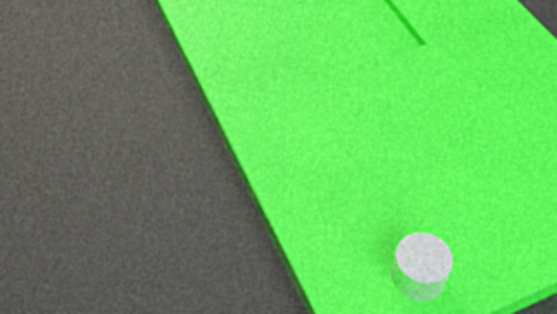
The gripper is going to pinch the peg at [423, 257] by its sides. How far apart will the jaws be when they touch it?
~0.7 in
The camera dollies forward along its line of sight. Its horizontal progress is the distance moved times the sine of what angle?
~37°
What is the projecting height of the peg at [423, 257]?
~0.5 in
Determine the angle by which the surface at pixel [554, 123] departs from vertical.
~90°
